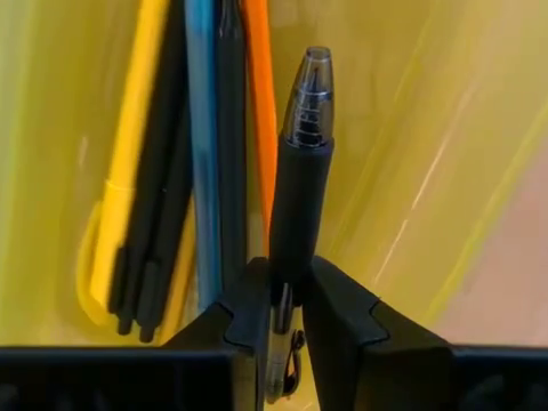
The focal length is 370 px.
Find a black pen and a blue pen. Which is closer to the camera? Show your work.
Black pen: at (306, 137), depth ≈ 7.8 cm
Blue pen: at (199, 26), depth ≈ 11.3 cm
Compare the depths: 7.8 < 11.3
Answer: black pen
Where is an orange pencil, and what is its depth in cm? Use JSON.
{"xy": [258, 69], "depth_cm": 11.7}
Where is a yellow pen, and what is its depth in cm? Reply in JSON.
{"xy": [156, 23], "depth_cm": 11.9}
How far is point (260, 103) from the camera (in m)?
0.120
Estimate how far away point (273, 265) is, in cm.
9.1
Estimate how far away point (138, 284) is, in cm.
15.2
